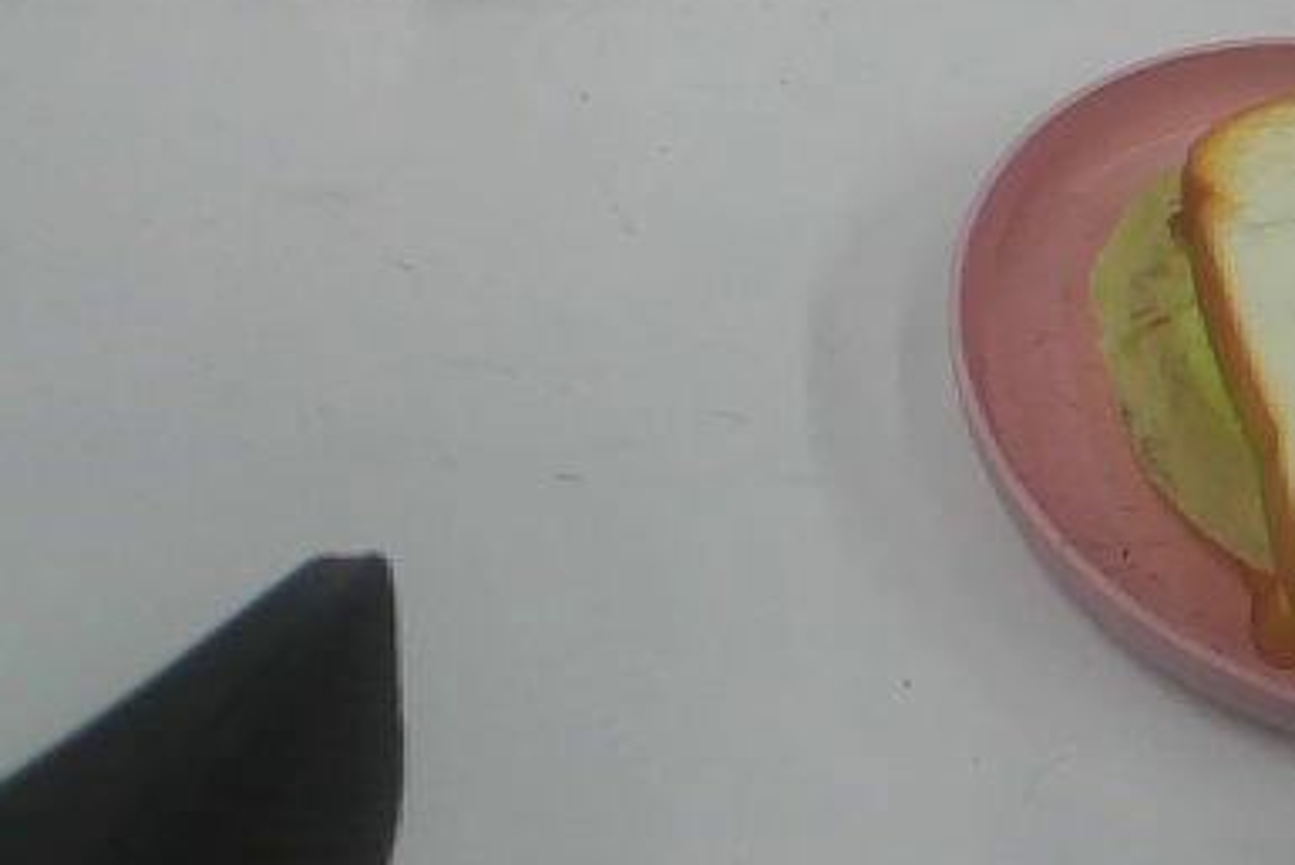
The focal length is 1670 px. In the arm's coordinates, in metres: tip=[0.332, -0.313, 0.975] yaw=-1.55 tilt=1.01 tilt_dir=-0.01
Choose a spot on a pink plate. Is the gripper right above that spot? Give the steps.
Pink plate: pixel (1007, 351)
Where the gripper would land: below the image
Gap right in the image ≈ 0.050 m
Gap up in the image ≈ 0.186 m
Image right, in the arm's axes = (cos(yaw), sin(yaw)) = (cos(-1.55), sin(-1.55)) = (0.021, -1.000)
Image up, in the arm's axes = (-sin(yaw), cos(yaw)) = (1.000, 0.021)
Move = gap right × image right + gap up × image up = 0.050 × (0.021, -1.000) + 0.186 × (1.000, 0.021) = (0.187, -0.046) m
Goal = tip + move = (0.332, -0.313) + (0.187, -0.046) = (0.519, -0.359) m
Distance to move = √(0.187² + (-0.046)²) = 0.193 m
Lined up (within 0.02 m)? 0.193 ≥ 0.02, so no
